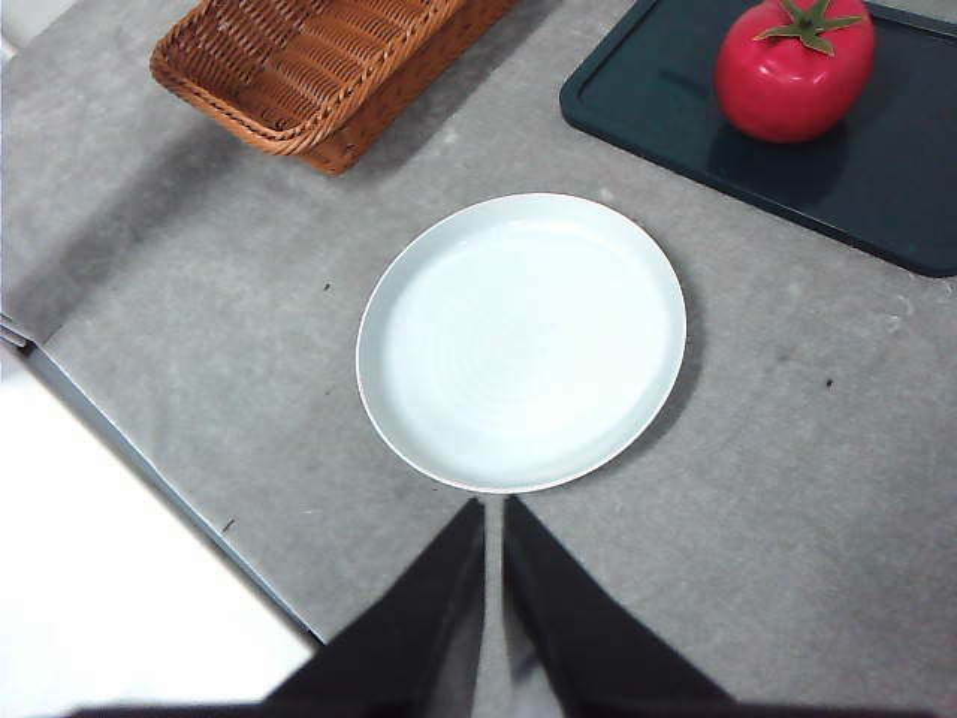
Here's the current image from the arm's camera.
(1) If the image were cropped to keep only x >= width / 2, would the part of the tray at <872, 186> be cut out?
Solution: No.
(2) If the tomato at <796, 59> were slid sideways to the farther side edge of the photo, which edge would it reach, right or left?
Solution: Left.
